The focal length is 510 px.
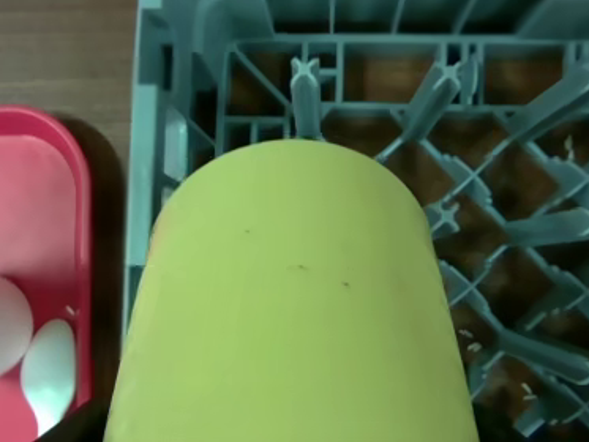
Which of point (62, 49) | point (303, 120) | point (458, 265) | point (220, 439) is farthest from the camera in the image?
point (62, 49)

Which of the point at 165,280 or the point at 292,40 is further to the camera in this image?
the point at 292,40

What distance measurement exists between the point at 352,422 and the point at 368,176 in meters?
0.050

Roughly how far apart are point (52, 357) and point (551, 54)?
12.12 inches

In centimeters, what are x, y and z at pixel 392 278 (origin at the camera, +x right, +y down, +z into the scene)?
(1.6, 1.0, 8.5)

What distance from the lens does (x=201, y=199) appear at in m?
0.097

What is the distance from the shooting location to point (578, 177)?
0.239 m

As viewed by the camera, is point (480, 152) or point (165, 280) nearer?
point (165, 280)

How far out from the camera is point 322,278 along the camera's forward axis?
80 millimetres

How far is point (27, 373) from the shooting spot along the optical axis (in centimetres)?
27.1

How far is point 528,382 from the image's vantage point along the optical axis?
0.263 metres

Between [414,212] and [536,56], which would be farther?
[536,56]

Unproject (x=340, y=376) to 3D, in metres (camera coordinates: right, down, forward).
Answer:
(0.006, 0.021, 0.069)

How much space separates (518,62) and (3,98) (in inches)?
11.31

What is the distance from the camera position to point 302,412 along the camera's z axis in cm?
6.6

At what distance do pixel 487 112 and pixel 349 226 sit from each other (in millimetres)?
204

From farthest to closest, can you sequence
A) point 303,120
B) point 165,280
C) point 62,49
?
point 62,49, point 303,120, point 165,280

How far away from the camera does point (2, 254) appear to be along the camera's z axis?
0.283m

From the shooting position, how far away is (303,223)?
0.087 meters

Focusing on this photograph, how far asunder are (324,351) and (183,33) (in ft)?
0.588

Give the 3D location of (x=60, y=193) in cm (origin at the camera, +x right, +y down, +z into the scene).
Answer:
(-13.1, -1.5, 28.4)

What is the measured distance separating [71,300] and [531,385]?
0.818 ft

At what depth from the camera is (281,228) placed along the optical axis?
86 mm
